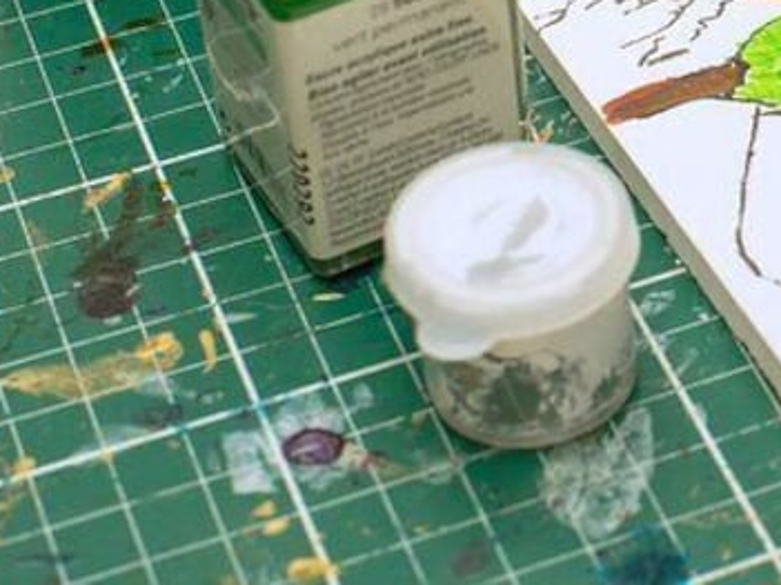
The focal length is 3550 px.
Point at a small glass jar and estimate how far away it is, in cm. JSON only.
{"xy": [517, 290], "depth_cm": 43.3}
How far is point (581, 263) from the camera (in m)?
0.436
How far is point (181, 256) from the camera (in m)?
0.475
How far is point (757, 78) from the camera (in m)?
0.493
